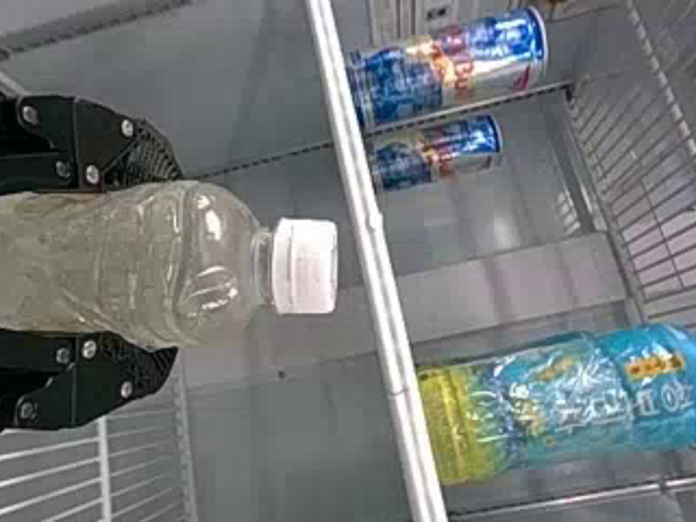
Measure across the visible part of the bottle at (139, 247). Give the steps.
True size ≈ 4.6 cm
Endpoints: (139, 188), (139, 344)
Apparent size = 344 − 188 = 156 px
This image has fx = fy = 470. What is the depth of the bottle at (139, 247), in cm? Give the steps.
Depth = focal length × true size / apparent size = 470 × 4.6 / 156 = 13.9 cm
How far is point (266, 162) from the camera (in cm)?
64.2
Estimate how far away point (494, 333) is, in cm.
55.6
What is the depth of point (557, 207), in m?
0.59
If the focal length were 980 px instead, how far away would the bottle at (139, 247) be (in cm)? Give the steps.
Depth = focal length × true size / apparent size = 980 × 4.6 / 156 = 28.9 cm
